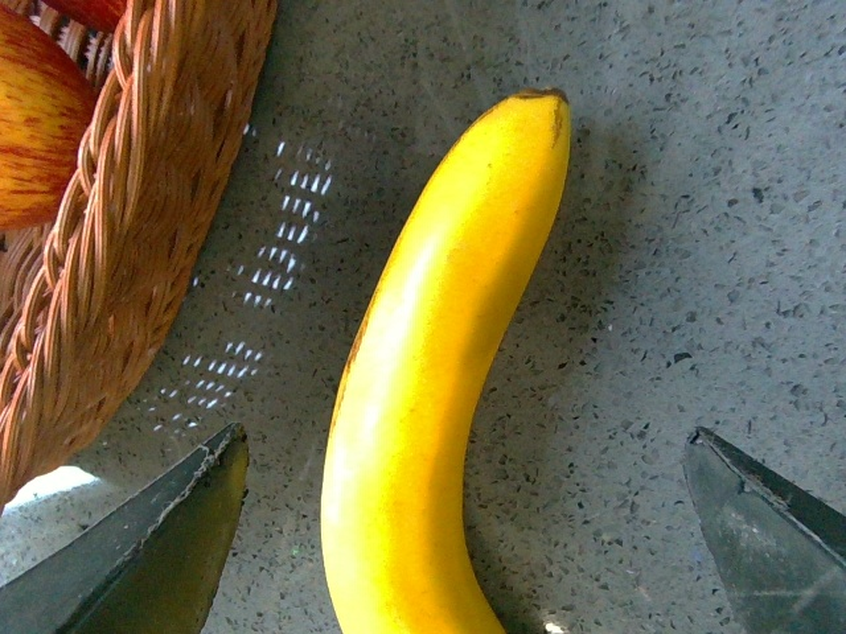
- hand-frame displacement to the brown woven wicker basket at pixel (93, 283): Left by 9cm, up by 1cm, forward by 4cm
